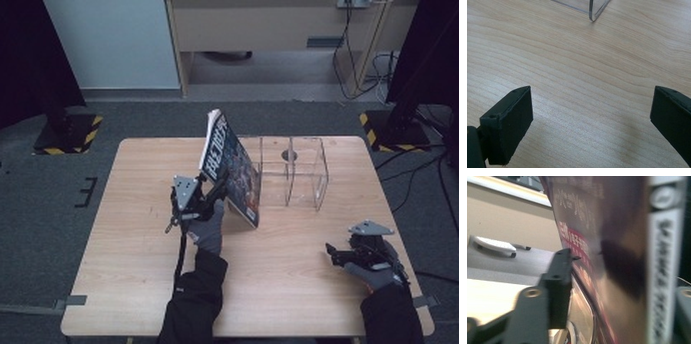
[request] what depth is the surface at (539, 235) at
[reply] 5 ft
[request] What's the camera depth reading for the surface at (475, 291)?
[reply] 1 ft
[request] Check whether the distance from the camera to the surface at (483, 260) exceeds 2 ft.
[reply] yes
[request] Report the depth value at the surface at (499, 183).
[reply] 4 ft
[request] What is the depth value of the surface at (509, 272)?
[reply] 5 ft
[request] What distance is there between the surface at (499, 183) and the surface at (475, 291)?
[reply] 4 ft
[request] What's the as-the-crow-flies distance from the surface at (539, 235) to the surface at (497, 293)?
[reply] 4 ft
